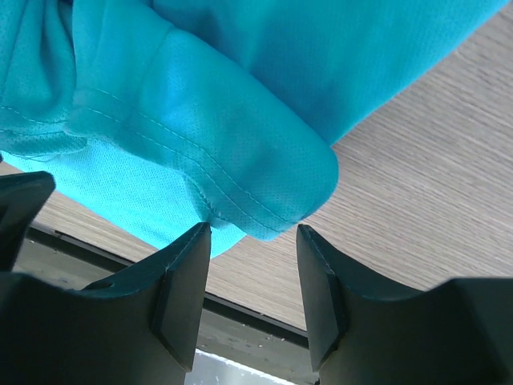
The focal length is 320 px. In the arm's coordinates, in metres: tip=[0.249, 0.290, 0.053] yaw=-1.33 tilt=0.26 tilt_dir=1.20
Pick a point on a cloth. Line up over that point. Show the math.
Cloth: pixel (173, 114)
Spot straight below the gripper: (251, 230)
Gap right in the picture ≈ -0.030 m
Gap up in the picture ≈ 0.057 m
Picture right, in the arm's axes = (cos(yaw), sin(yaw)) = (cos(-1.33), sin(-1.33)) = (0.238, -0.971)
Picture up, in the arm's axes = (-sin(yaw), cos(yaw)) = (0.971, 0.238)
Move = gap right * picture right + gap up * picture up = -0.030 * (0.238, -0.971) + 0.057 * (0.971, 0.238) = (0.048, 0.043) m
Goal = tip + move = (0.249, 0.290) + (0.048, 0.043) = (0.297, 0.333) m
Length of the move = sqrt(0.048^2 + 0.043^2) = 0.064 m
Lined up to begin with (within 0.02 m)? 0.064 >= 0.02, so no
